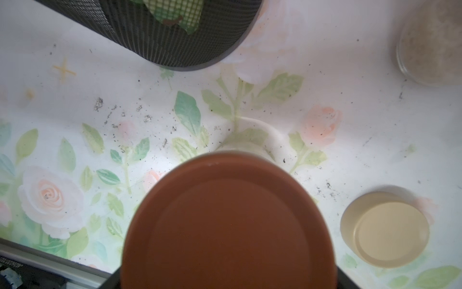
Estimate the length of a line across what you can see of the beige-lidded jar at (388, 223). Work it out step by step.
Actual size ≈ 8.0 cm
Edge pixels: (363, 260), (404, 201)
Size in pixels = √((404 - 363)² + (260 - 201)²) = 72 px
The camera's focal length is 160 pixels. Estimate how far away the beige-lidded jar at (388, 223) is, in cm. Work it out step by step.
Distance from the camera = focal length · actual size / size in pixels = 160 · 8.0 / 72 = 17.8 cm
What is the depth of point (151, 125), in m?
0.209
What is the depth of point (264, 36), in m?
0.181
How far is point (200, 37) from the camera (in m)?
0.150
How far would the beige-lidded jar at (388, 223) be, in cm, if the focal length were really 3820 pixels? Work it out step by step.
Distance from the camera = focal length · actual size / size in pixels = 3820 · 8.0 / 72 = 424.4 cm
